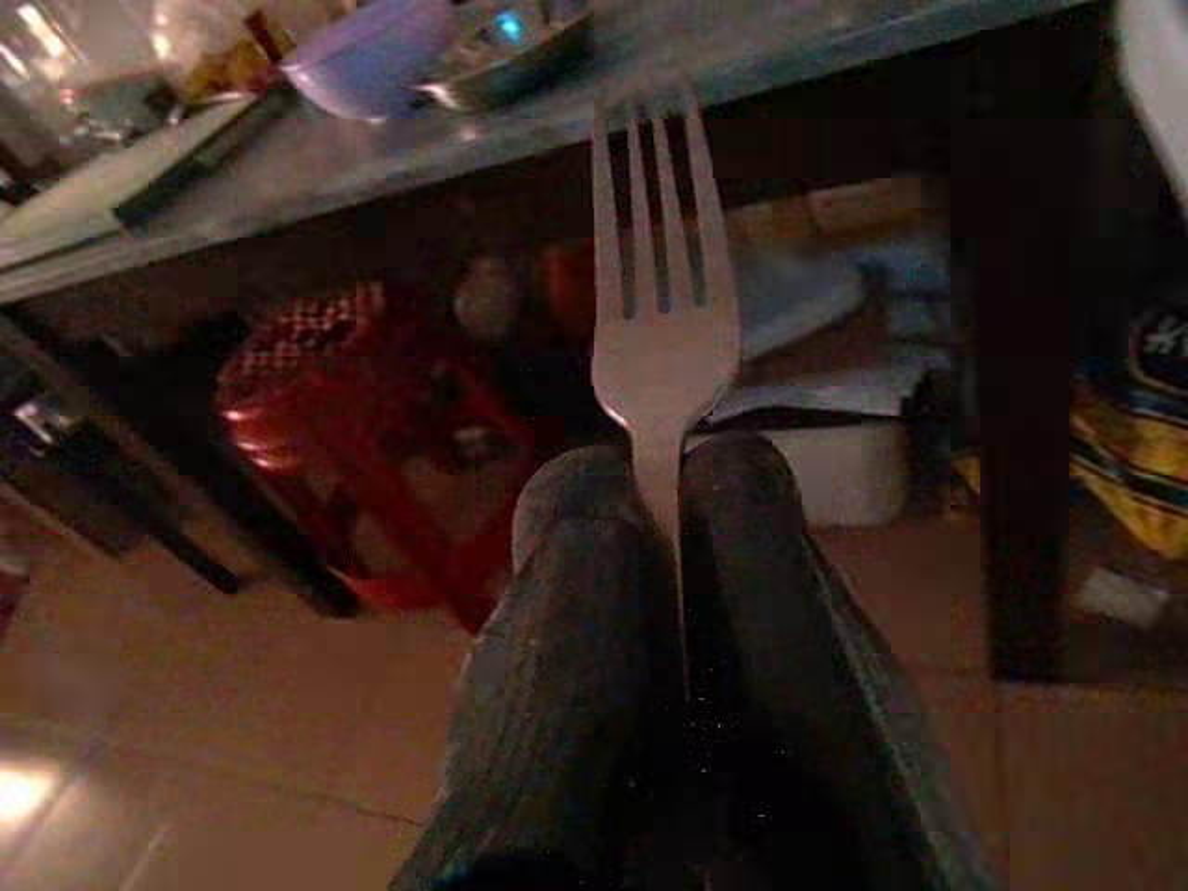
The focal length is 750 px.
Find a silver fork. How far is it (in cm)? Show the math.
Position in the image: (665, 366)
Edge pixels: (596, 392), (723, 392)
Size in pixels = 723 - 596 = 127 px
Physical size ~ 1.8 cm
Distance from the camera = focal length * physical size / size in pixels = 750 * 1.8 / 127 = 10.6 cm
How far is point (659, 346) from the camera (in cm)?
11.0
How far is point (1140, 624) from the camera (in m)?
0.770
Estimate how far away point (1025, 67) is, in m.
0.327
